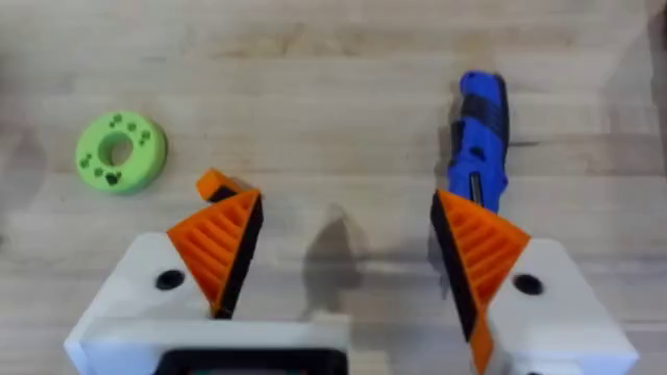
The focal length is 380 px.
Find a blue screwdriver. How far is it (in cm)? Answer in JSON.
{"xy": [482, 141], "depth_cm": 35.5}
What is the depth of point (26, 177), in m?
0.414
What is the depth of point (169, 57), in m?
0.436
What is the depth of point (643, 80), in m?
0.396
